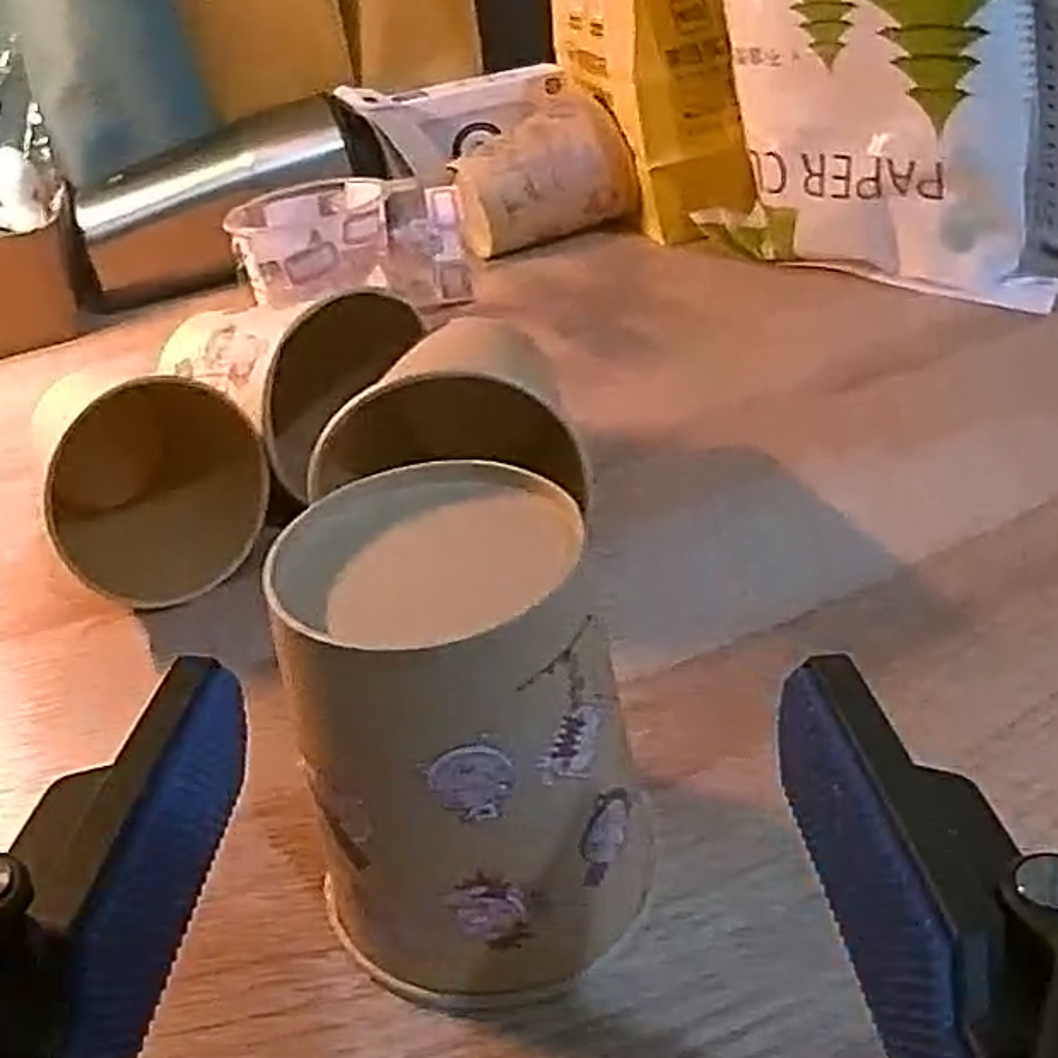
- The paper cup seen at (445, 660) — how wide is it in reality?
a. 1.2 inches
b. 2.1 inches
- b.
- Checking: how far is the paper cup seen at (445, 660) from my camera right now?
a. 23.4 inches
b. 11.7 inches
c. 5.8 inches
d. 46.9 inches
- c.
